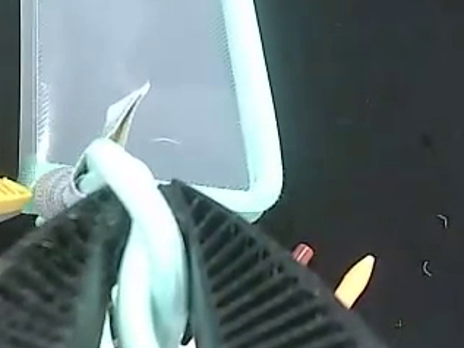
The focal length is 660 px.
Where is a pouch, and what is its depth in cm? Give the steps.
Location: (135, 38)
Endpoints: (20, 29), (257, 23)
Size in pixels = √((257 - 20)² + (29 - 23)²) = 237 px
Real size ≈ 13.0 cm
Depth = focal length × real size / size in pixels = 660 × 13.0 / 237 = 36.2 cm
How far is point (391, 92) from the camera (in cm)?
39.3
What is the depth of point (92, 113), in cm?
33.4
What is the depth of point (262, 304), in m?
0.099
